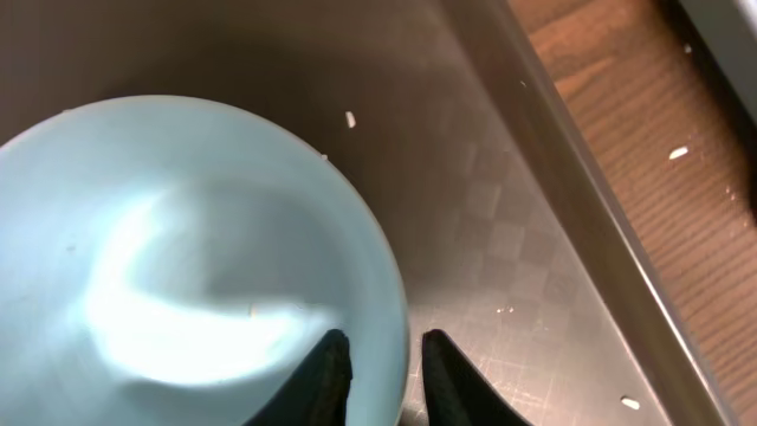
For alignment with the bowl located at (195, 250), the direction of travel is left.
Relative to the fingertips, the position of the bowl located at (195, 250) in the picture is higher.
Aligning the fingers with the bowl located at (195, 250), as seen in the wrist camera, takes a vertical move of 0.8 centimetres up.
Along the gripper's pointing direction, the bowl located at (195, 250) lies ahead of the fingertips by 3.3 centimetres.
